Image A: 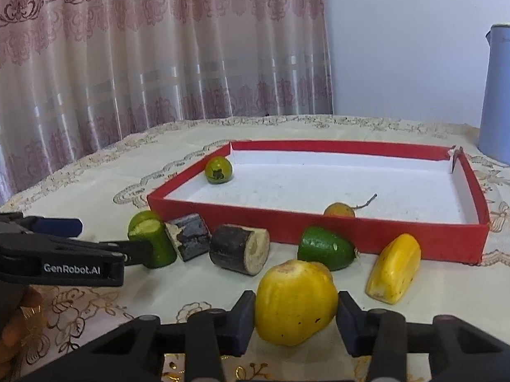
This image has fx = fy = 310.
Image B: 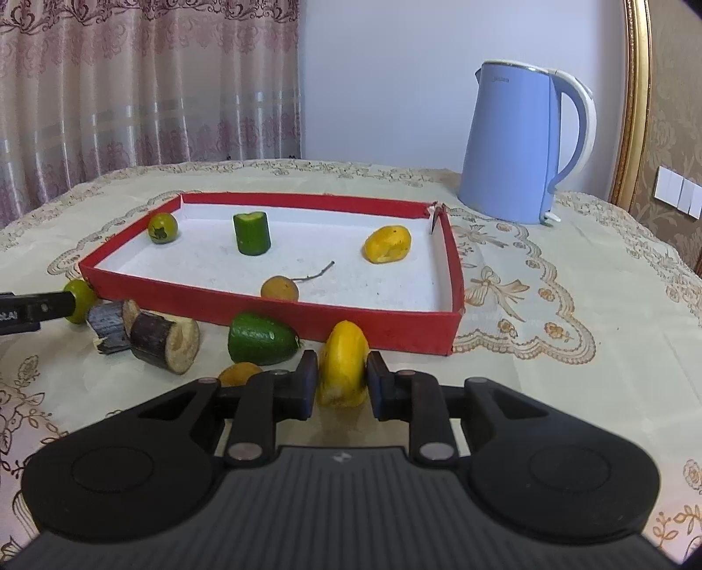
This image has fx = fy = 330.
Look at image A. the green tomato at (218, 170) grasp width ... 35mm
